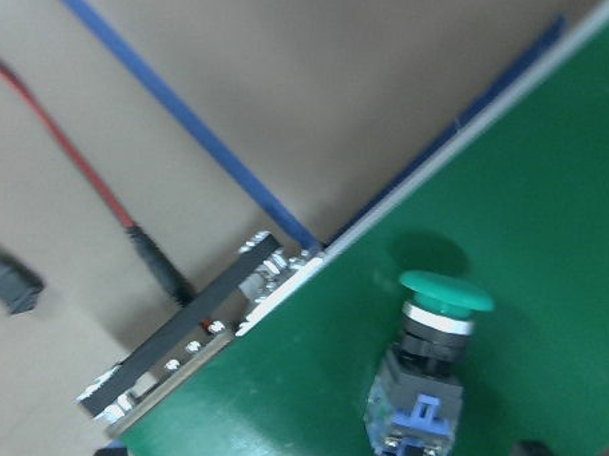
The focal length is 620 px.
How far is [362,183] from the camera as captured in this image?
35.1 centimetres

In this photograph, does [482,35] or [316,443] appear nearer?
[316,443]

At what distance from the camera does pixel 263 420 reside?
0.284 metres

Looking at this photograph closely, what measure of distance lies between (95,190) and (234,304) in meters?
0.108

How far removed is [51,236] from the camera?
346 millimetres

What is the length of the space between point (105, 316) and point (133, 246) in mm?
44

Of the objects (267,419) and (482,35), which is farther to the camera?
(482,35)

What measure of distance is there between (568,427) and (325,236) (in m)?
0.152

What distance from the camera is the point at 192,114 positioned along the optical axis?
1.129 feet

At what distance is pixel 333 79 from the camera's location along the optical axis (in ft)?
1.135

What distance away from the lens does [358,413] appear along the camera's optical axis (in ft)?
0.933

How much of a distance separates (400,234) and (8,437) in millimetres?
260

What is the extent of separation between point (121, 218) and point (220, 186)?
0.193 feet

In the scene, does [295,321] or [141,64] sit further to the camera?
[141,64]

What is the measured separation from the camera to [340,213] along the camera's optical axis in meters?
0.351

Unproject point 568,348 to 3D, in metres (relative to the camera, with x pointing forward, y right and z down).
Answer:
(0.284, 0.117, 0.054)

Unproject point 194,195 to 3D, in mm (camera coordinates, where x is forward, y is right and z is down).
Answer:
(347, -62, -18)

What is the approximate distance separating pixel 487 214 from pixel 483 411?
8.9 cm

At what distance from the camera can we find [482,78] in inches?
13.74

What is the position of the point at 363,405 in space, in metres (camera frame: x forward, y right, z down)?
(0.284, 0.027, 0.081)

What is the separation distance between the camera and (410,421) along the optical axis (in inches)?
10.16
